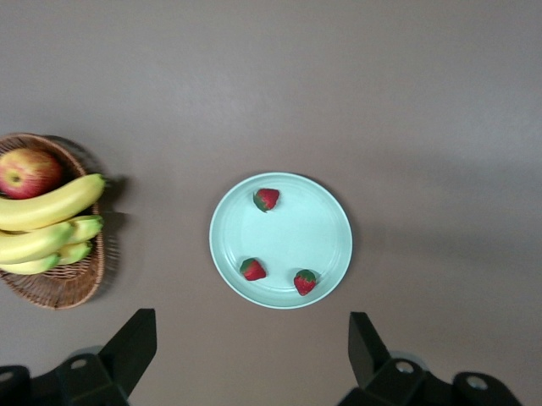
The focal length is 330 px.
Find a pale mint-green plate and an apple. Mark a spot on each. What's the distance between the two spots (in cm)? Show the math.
Pale mint-green plate: at (289, 237), depth ~ 47.2 cm
Apple: at (30, 168), depth ~ 43.7 cm
Gap in the image plane ~ 36.2 cm
Depth gap = 47.2 - 43.7 = 3.5 cm
Distance = sqrt(gap in the image plane**2 + depth gap**2) = sqrt(36.2**2 + 3.5**2) = 36.4 cm
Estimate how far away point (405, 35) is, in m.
0.395
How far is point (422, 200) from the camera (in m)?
0.437
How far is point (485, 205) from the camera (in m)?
0.426
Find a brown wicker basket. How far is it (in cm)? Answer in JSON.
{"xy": [58, 283], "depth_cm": 54.3}
